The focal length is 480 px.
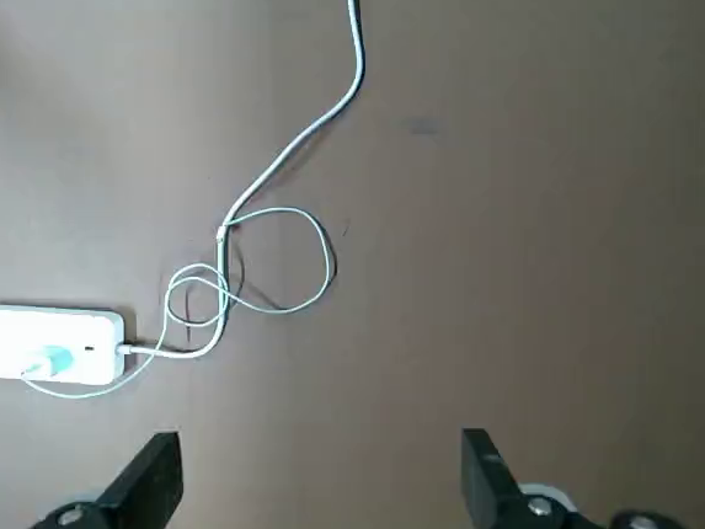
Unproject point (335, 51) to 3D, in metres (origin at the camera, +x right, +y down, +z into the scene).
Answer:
(-0.020, -0.253, 0.563)

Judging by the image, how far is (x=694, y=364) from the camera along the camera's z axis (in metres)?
0.602

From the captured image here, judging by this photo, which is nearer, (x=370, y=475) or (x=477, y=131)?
(x=477, y=131)

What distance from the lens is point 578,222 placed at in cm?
58.3

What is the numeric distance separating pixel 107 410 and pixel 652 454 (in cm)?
72.0

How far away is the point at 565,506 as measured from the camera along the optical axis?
9.6 centimetres

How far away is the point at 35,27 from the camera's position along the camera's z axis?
56.5 centimetres

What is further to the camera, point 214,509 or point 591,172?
point 214,509

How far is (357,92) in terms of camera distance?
1.865 ft

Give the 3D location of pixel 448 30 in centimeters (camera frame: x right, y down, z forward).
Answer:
(11.3, -27.5, 55.8)

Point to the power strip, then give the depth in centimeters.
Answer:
(47, 343), 58.4 centimeters

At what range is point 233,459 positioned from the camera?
630mm

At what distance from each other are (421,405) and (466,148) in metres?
0.329

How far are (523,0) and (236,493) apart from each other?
2.351 ft

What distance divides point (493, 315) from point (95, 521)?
55.4 centimetres

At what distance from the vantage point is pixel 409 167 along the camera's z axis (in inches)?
22.77

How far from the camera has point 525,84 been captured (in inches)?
22.19
